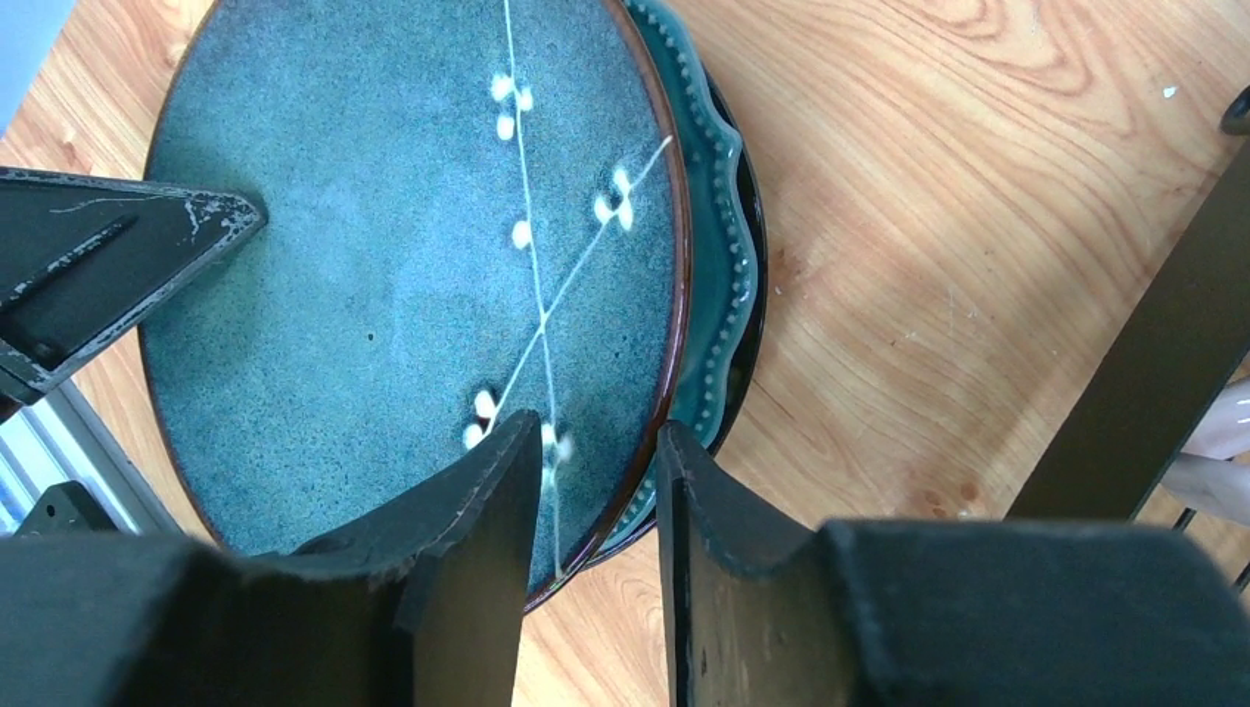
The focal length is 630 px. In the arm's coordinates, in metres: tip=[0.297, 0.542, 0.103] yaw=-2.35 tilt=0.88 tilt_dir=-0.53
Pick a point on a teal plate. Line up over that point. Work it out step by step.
Teal plate: pixel (727, 261)
Where the gripper would land: (607, 419)
Offset right in the image ≈ 0.029 m
Offset up in the image ≈ 0.040 m
Image right, in the arm's axes = (cos(yaw), sin(yaw)) = (cos(-2.35), sin(-2.35)) = (-0.703, -0.711)
Image up, in the arm's axes = (-sin(yaw), cos(yaw)) = (0.711, -0.703)
Move = offset right × image right + offset up × image up = 0.029 × (-0.703, -0.711) + 0.040 × (0.711, -0.703) = (0.008, -0.049) m
Goal = tip + move = (0.297, 0.542) + (0.008, -0.049) = (0.305, 0.493) m
Length of the move = √(0.008² + (-0.049)²) = 0.050 m
Already lined up (within 0.02 m)? 0.050 ≥ 0.02, so no
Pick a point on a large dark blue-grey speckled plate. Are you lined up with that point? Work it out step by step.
Large dark blue-grey speckled plate: pixel (453, 290)
Where the gripper would land: (607, 419)
Offset right in the image ≈ -0.051 m
Offset up in the image ≈ 0.035 m
Image right, in the arm's axes = (cos(yaw), sin(yaw)) = (cos(-2.35), sin(-2.35)) = (-0.703, -0.711)
Image up, in the arm's axes = (-sin(yaw), cos(yaw)) = (0.711, -0.703)
Move = offset right × image right + offset up × image up = -0.051 × (-0.703, -0.711) + 0.035 × (0.711, -0.703) = (0.061, 0.012) m
Goal = tip + move = (0.297, 0.542) + (0.061, 0.012) = (0.358, 0.554) m
Length of the move = √(0.061² + 0.012²) = 0.062 m
Lined up (within 0.02 m)? 0.062 ≥ 0.02, so no
